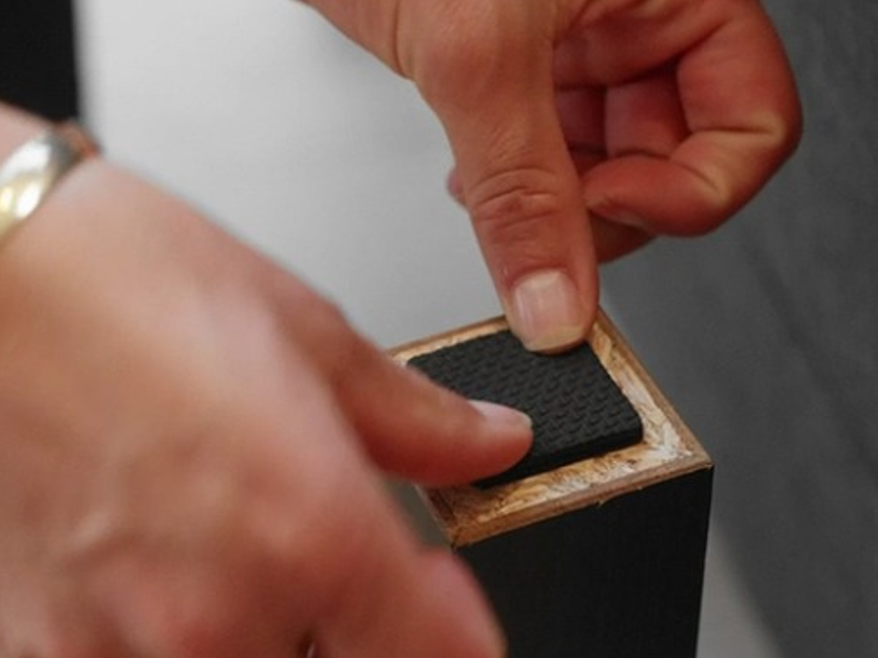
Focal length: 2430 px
Q1. Please tell me the depth of the square rubber pad at 542,396 as seen from the camera.
A1. roughly 17.5 inches

